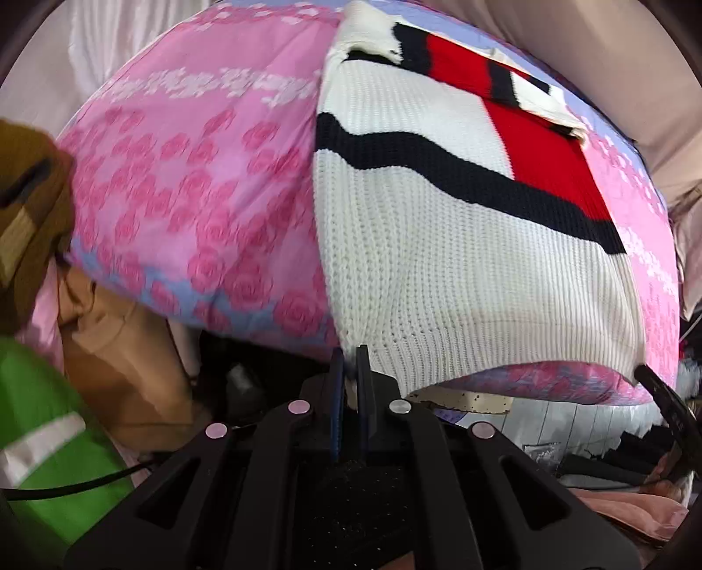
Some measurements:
Roughly how far is point 335,90 from the white ribbed knit sweater seen at 461,263 in the actual scene? Answer in cm. If it isn't there, say "None".
Answer: 19.1
What's the range from the camera to point 456,91? Answer in cm.
Answer: 25.1
Camera-wise, point 432,439 or point 252,91, which is closer?
Answer: point 432,439
